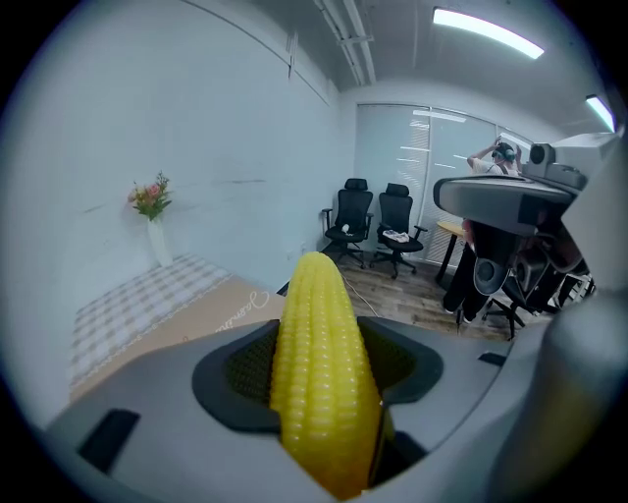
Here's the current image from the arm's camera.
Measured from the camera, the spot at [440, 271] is 1.58 m away.
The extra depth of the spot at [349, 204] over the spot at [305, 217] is 0.45 m.
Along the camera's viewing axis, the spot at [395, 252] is 1.86 m out.
